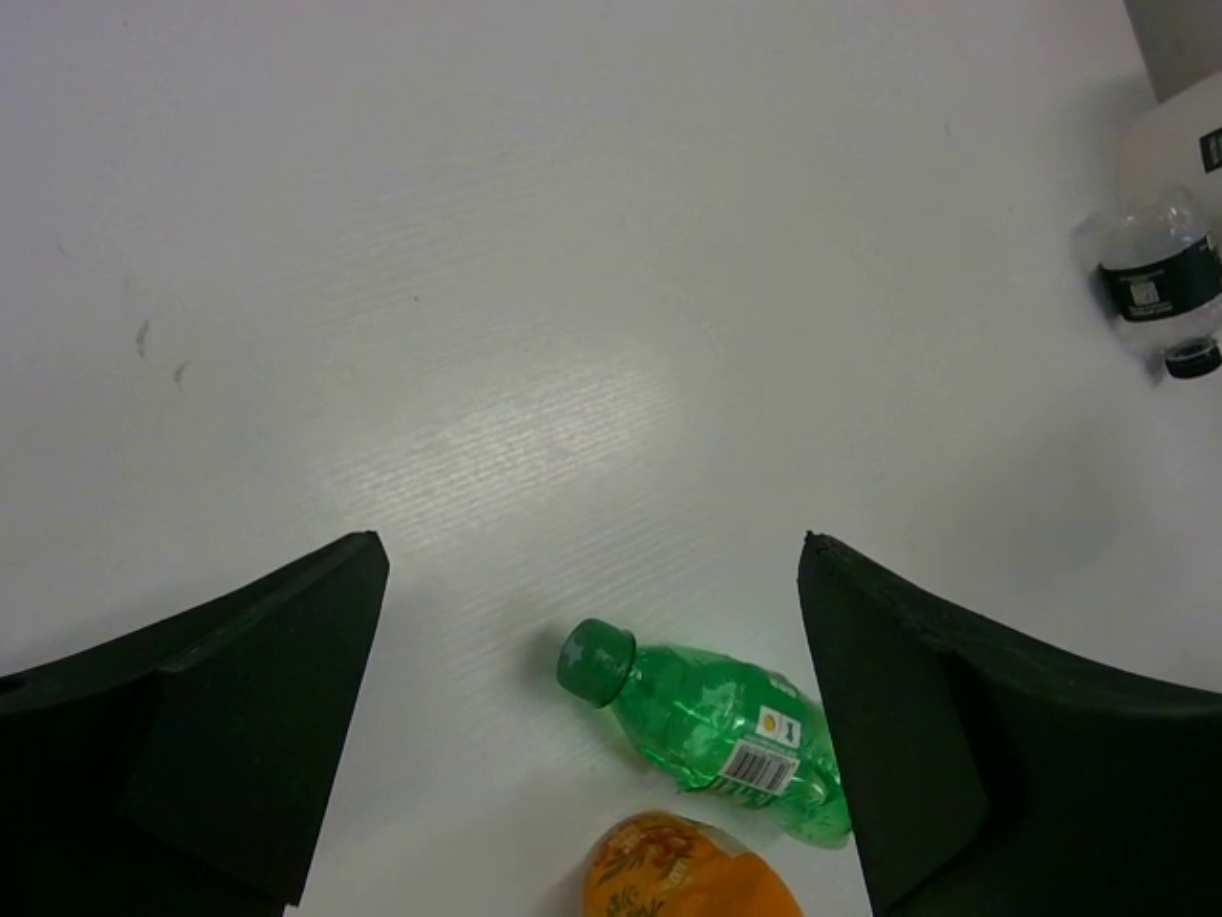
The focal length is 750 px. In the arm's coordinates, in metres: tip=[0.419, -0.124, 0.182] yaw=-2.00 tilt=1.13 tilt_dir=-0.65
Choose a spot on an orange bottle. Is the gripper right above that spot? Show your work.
Orange bottle: at (690, 872)
Where the gripper would land: (423, 587)
Error right in the image ≈ 0.097 m
Error up in the image ≈ -0.107 m
Image right, in the arm's axes = (cos(yaw), sin(yaw)) = (cos(-2.00), sin(-2.00)) = (-0.416, -0.909)
Image up, in the arm's axes = (-sin(yaw), cos(yaw)) = (0.909, -0.416)
Move = error right × image right + error up × image up = 0.097 × (-0.416, -0.909) + (-0.107) × (0.909, -0.416) = (-0.138, -0.044) m
New position = tip + move = (0.419, -0.124) + (-0.138, -0.044) = (0.281, -0.168) m
Distance to move = √((-0.138)² + (-0.044)²) = 0.145 m
Lined up (within 0.02 m)? 0.145 ≥ 0.02, so no
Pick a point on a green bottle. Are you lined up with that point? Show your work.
Green bottle: at (716, 707)
Where the gripper would land: (423, 587)
Error right in the image ≈ 0.104 m
Error up in the image ≈ -0.047 m
Image right, in the arm's axes = (cos(yaw), sin(yaw)) = (cos(-2.00), sin(-2.00)) = (-0.416, -0.909)
Image up, in the arm's axes = (-sin(yaw), cos(yaw)) = (0.909, -0.416)
Move = error right × image right + error up × image up = 0.104 × (-0.416, -0.909) + (-0.047) × (0.909, -0.416) = (-0.086, -0.075) m
New position = tip + move = (0.419, -0.124) + (-0.086, -0.075) = (0.333, -0.199) m
Distance to move = √((-0.086)² + (-0.075)²) = 0.114 m
Lined up (within 0.02 m)? 0.114 ≥ 0.02, so no
